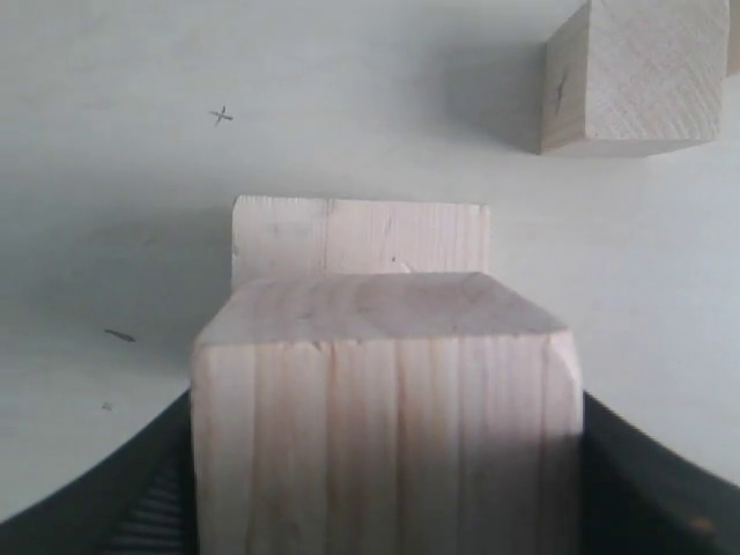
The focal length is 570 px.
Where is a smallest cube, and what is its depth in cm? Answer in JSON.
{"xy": [636, 69], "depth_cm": 20.0}
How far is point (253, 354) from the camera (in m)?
0.082
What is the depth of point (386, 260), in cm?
17.5
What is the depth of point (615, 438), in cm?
8.3
